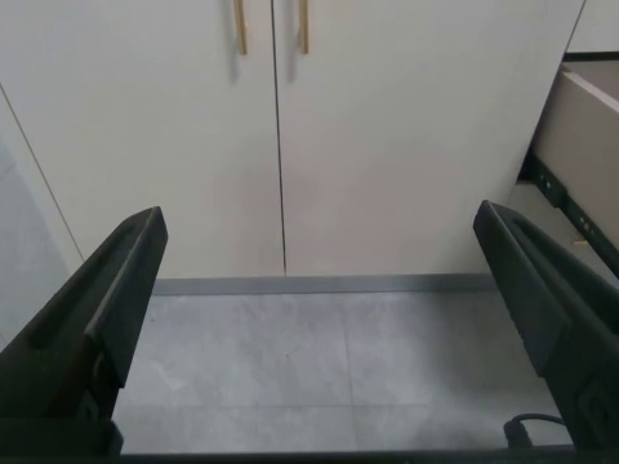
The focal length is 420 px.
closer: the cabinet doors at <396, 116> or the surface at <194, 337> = The cabinet doors at <396, 116>.
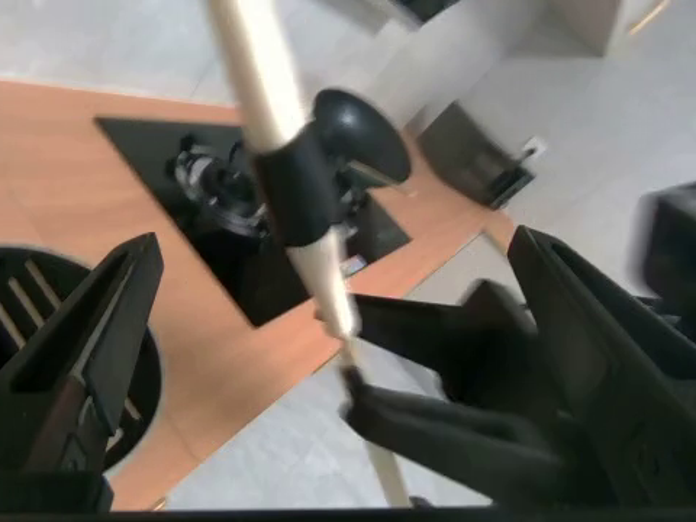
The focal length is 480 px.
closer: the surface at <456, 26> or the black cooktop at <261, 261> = The black cooktop at <261, 261>.
